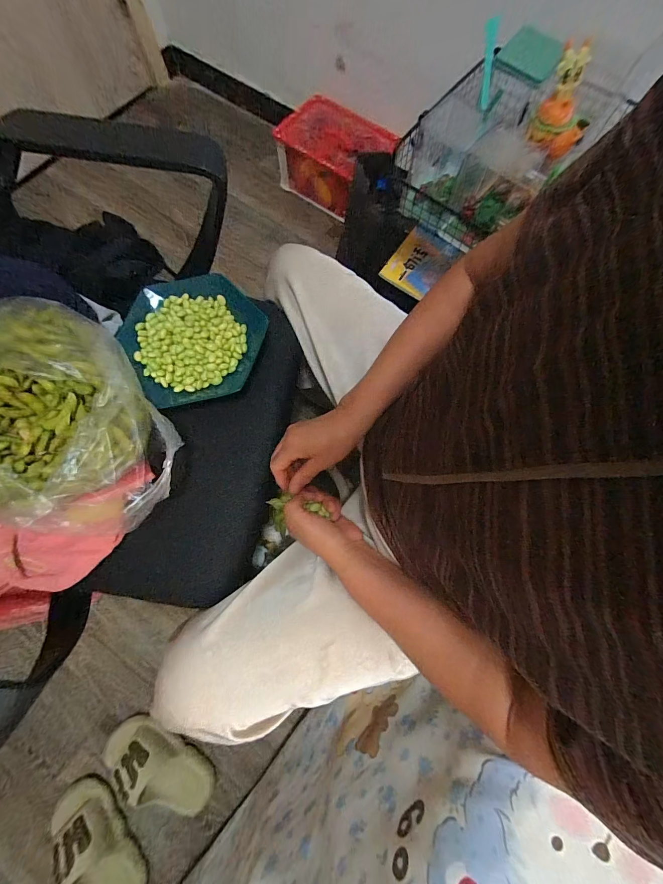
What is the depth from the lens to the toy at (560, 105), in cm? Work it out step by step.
Opposite edges: (591, 43), (541, 150)
Physical size across the view ≈ 12.6 cm
Size in the image = sqrt((591 - 541)^2 + (150 - 43)^2) = 118 px
Focal length ≈ 330 px
Depth = focal length * physical size / size in the image = 330 * 12.6 / 118 = 35.2 cm
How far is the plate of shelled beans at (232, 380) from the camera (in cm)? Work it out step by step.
Opposite edges: (115, 335), (266, 334)
Physical size across the view ≈ 20.9 cm
Size in the image = sqrt((266 - 115)^2 + (335 - 334)^2) = 151 px
Depth = focal length * physical size / size in the image = 330 * 20.9 / 151 = 45.7 cm
